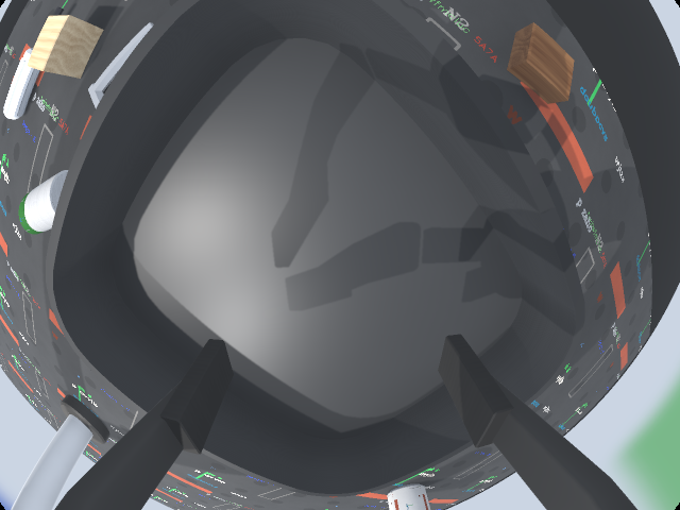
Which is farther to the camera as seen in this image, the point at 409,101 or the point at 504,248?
the point at 504,248

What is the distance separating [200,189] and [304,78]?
2.94 inches

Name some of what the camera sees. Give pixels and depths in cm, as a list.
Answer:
- bin (310, 237): 12.8 cm
- hex key (115, 67): 8.3 cm
- battery (50, 205): 8.2 cm
- block (541, 64): 8.2 cm

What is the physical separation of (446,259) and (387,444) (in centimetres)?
14.5

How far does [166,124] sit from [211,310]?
0.344ft

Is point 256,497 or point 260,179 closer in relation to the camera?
point 260,179

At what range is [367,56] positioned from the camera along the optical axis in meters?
0.087

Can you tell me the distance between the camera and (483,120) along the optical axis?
0.210ft

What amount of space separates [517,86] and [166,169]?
20.2 cm

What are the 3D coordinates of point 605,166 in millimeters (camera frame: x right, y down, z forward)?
(206, -69, 120)

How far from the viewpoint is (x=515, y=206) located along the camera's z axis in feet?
0.287

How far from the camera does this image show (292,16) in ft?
0.242

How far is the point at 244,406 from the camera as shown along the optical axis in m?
0.163

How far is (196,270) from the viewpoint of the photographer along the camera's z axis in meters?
0.131

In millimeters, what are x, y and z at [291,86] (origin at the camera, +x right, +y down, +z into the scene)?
(-23, -78, 103)

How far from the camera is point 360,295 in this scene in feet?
0.457

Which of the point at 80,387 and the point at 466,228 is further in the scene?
the point at 80,387

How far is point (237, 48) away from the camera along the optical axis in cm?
8.6
